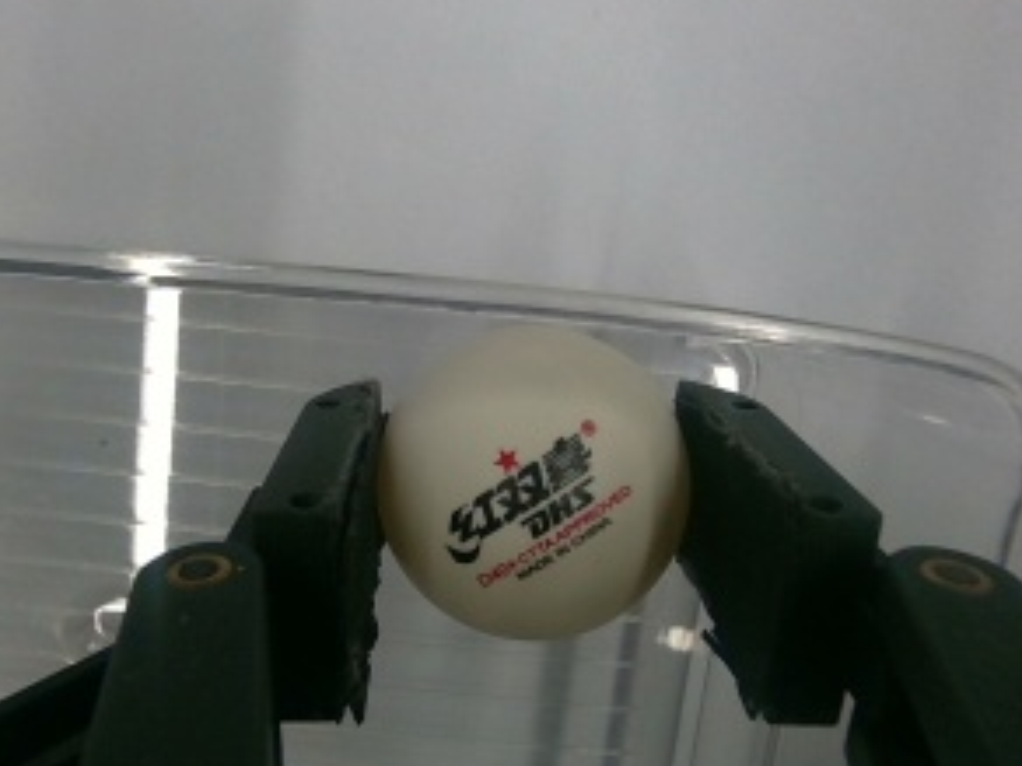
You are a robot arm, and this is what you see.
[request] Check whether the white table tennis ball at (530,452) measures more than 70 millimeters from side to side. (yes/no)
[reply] no
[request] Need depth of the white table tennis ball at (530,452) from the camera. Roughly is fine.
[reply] approx. 83 millimeters
